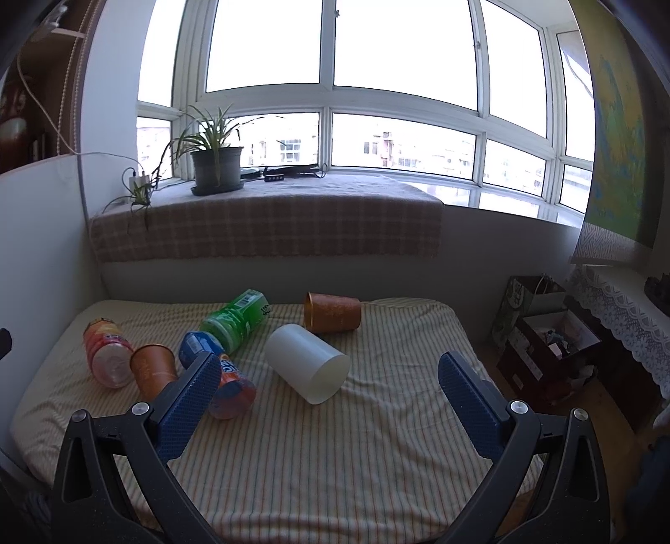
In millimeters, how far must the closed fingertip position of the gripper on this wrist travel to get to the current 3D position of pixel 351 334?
291

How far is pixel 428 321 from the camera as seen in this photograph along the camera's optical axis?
432 mm

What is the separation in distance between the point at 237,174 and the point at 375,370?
0.56 meters

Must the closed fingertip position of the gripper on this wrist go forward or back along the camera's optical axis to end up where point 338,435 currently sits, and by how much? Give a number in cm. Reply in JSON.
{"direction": "forward", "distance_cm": 12.5}

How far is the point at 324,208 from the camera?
51.8 centimetres

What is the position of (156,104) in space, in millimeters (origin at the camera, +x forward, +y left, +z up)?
(688, 709, 712)

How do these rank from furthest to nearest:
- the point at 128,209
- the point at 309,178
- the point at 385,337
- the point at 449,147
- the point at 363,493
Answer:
the point at 449,147, the point at 309,178, the point at 128,209, the point at 385,337, the point at 363,493

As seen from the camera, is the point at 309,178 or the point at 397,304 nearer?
the point at 397,304

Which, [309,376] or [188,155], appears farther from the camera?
[188,155]

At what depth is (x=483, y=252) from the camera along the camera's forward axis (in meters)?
0.59

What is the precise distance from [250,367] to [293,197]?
33.9 centimetres

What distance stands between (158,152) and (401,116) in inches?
46.16

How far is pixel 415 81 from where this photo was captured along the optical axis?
100.3 cm

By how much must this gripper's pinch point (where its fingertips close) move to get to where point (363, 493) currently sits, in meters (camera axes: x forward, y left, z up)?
(0.060, -0.032, -0.177)

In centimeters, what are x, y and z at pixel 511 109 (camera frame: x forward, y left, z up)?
(102.4, -110.6, 103.3)

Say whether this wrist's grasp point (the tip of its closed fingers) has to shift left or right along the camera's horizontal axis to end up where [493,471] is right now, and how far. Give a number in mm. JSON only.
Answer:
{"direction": "right", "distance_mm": 39}

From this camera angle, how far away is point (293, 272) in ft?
1.88

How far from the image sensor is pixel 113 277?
1.762ft

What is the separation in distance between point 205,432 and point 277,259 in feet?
1.28

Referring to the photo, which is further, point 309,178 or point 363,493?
point 309,178

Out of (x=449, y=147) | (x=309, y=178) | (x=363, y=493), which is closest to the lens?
(x=363, y=493)

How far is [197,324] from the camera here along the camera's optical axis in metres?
0.42

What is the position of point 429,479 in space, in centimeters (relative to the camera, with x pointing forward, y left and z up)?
(19.3, -10.3, -21.0)

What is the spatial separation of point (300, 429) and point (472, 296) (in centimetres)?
60.5

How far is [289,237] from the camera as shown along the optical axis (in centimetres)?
53.8

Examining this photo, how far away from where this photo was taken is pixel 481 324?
0.72 metres

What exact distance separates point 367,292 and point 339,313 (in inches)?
9.21
